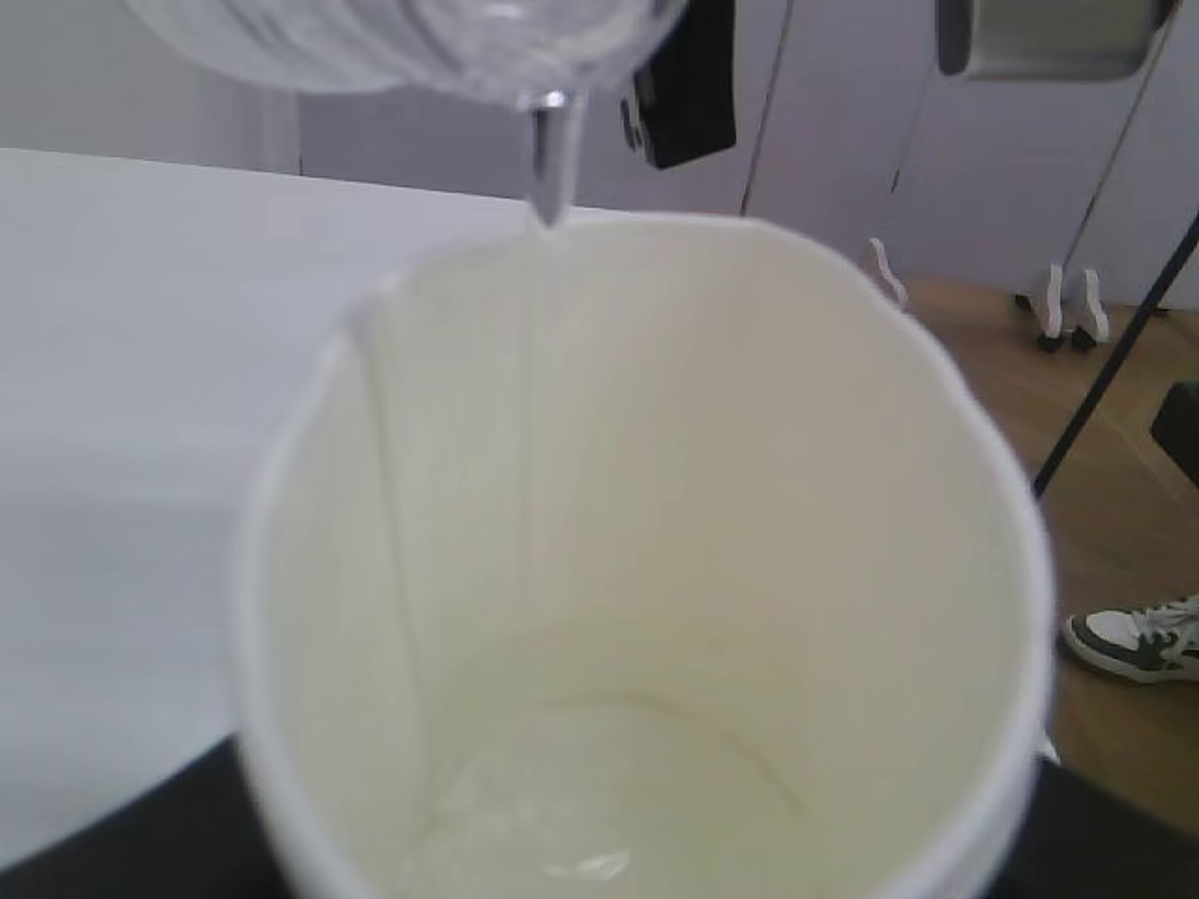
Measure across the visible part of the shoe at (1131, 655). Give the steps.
Real span ≈ 10.2 cm
Opposite edges: (1130, 610), (1133, 680)
Span in the image = √((1133 − 1130)² + (680 − 610)²) = 70 px
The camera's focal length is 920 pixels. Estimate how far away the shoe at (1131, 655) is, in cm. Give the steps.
Depth = focal length × real span / span in the image = 920 × 10.2 / 70 = 134.1 cm
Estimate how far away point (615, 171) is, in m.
1.65
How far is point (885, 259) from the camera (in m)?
1.95
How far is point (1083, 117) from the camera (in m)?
1.83
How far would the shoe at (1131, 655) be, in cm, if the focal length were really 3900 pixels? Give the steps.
Depth = focal length × real span / span in the image = 3900 × 10.2 / 70 = 568.3 cm
